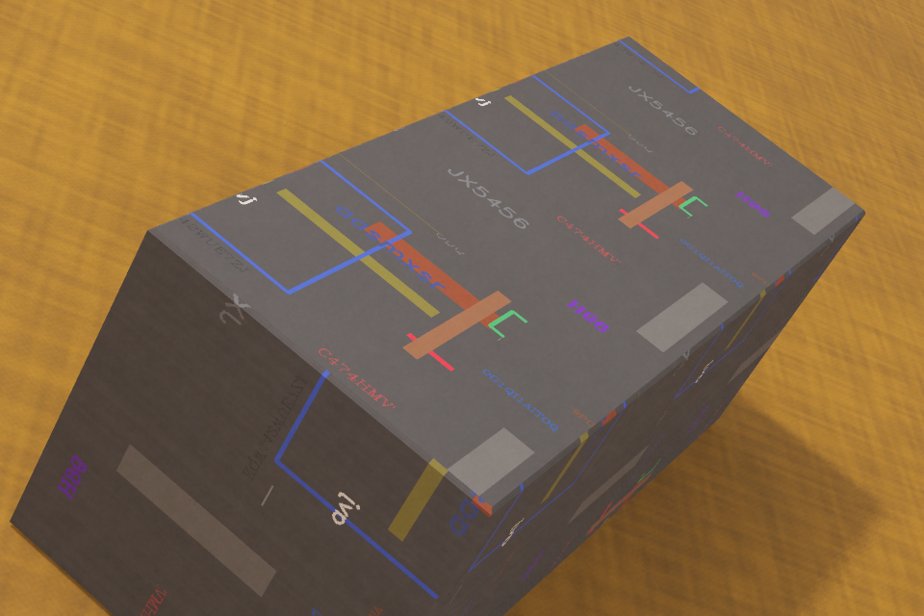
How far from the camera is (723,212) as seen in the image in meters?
0.426

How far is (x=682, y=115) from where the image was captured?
1.503 ft

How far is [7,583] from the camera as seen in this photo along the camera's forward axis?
341mm

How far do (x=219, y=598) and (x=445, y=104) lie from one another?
0.877 ft

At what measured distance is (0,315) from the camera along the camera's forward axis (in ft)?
1.309

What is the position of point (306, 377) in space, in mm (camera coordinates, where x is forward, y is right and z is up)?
(310, -25, -11)

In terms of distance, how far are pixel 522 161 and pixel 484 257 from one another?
1.77 inches

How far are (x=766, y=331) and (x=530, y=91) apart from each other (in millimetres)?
84

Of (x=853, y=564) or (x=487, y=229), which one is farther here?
(x=853, y=564)

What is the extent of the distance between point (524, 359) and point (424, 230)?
3.5 cm

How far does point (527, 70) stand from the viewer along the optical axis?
620 mm

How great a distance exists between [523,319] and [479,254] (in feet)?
0.060

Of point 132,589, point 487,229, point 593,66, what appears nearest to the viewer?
point 132,589

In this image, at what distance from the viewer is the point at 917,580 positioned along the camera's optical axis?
48.7 cm

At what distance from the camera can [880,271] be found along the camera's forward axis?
2.053ft

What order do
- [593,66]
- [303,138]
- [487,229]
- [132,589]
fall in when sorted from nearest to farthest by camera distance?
[132,589], [487,229], [593,66], [303,138]

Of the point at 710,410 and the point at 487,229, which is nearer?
the point at 487,229

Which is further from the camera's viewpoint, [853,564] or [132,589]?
[853,564]

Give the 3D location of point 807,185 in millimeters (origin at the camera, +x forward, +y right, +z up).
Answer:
(460, 83, 30)

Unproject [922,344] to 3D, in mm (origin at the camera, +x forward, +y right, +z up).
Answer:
(598, 145, -11)

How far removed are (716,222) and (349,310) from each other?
123 mm

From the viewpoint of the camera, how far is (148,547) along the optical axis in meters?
0.337

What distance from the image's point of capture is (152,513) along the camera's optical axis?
1.098 feet
